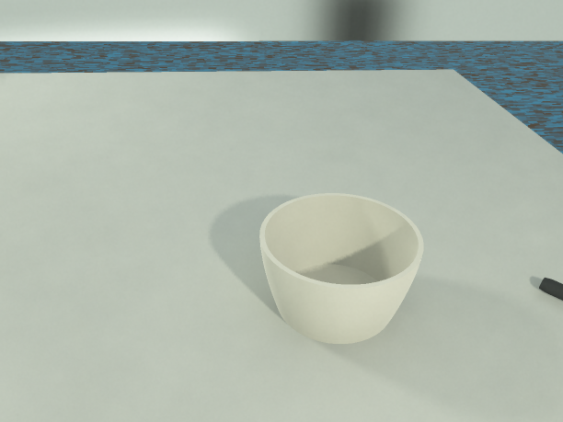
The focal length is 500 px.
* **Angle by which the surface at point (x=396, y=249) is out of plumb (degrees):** 11°
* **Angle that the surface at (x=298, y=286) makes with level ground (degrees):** 85°
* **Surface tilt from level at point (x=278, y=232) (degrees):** 81°
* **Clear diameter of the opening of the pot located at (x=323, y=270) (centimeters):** 12.1 cm
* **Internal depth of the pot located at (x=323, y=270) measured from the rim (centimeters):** 6.8 cm
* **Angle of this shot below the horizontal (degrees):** 33°
